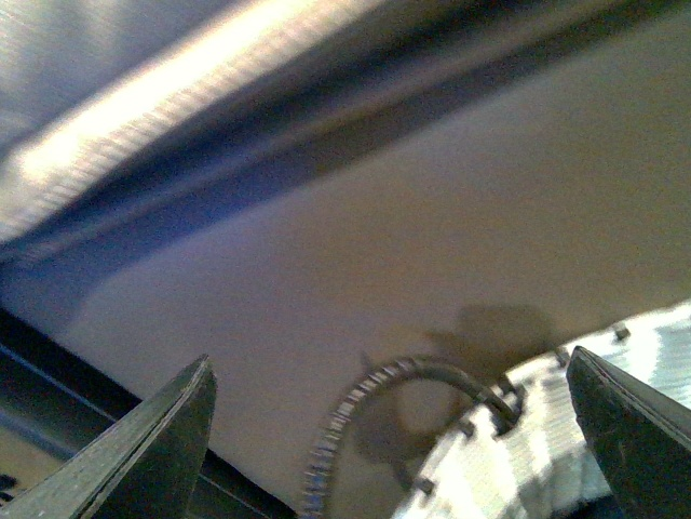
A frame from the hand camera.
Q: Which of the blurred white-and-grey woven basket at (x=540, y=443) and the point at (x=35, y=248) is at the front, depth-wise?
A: The point at (x=35, y=248).
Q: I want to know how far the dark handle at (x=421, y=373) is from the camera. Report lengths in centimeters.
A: 21 centimeters.
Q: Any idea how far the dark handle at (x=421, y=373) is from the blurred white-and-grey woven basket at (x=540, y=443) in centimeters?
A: 13 centimeters.
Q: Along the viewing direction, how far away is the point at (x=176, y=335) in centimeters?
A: 23 centimeters.
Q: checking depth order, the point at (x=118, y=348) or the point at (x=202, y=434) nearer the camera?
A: The point at (x=202, y=434).
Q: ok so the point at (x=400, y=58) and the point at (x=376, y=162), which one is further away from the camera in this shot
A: The point at (x=376, y=162).
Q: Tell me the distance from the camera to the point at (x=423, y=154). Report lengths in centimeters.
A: 17 centimeters.
